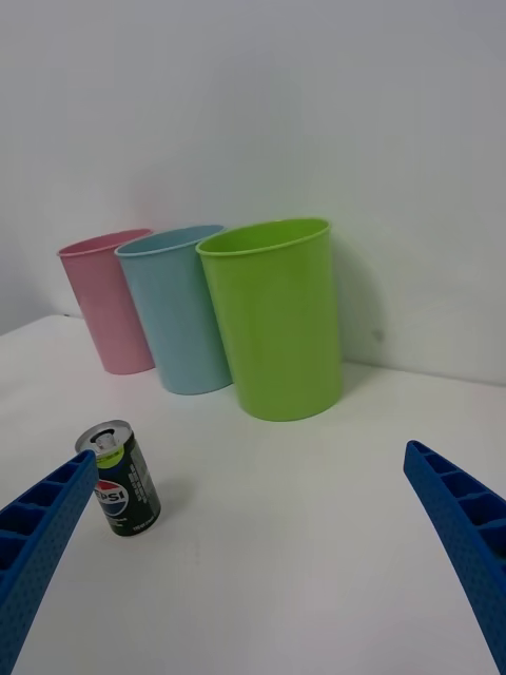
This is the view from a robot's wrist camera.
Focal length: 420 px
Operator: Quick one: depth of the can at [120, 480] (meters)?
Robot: 0.374
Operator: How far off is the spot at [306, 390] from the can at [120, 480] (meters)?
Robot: 0.237
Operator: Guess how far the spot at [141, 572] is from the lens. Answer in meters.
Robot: 0.363
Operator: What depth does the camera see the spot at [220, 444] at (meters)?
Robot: 0.505
